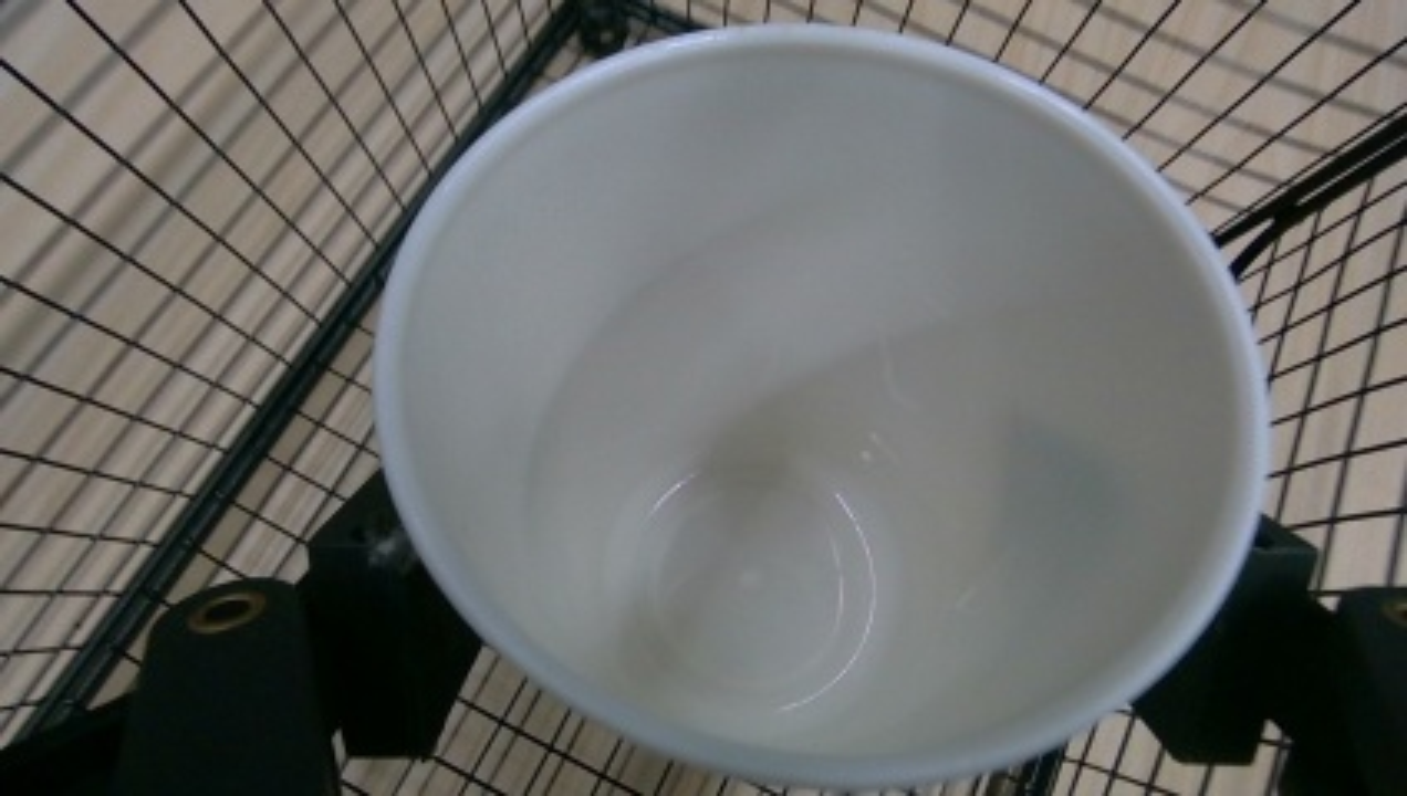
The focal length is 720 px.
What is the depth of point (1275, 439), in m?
0.202
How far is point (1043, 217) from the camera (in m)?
0.065
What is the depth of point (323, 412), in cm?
18.4
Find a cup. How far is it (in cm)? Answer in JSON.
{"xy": [821, 399], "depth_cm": 10.0}
